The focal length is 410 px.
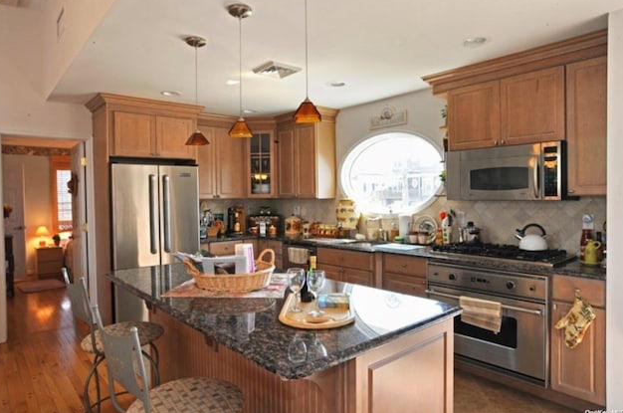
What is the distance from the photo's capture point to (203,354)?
2381 mm

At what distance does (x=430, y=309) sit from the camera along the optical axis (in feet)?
5.89

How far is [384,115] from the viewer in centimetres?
454

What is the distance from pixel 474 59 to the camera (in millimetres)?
3169

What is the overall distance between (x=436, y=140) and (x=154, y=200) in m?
2.93

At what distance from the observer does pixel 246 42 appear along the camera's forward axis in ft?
8.97

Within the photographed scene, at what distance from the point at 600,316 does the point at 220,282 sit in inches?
90.6

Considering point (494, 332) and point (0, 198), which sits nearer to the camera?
point (494, 332)

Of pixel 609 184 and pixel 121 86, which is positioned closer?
pixel 609 184

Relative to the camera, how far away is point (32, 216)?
25.4ft

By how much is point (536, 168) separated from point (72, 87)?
398 centimetres

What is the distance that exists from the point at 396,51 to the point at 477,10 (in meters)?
0.73

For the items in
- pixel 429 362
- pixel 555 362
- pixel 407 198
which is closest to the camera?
pixel 429 362

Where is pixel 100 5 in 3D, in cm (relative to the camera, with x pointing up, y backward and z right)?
(119, -245, -125)

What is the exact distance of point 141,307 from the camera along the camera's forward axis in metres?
4.23

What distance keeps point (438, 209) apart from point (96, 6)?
10.7ft

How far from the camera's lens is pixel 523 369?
9.47 feet

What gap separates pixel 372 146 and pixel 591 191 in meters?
2.40

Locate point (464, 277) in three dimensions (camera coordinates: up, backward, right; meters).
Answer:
(-0.54, -3.17, 1.17)

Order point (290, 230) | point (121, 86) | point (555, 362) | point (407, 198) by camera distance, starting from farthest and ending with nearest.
point (290, 230) → point (407, 198) → point (121, 86) → point (555, 362)

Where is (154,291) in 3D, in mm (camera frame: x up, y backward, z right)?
(-443, -2171, -821)

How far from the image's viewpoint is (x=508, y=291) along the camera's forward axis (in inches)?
115
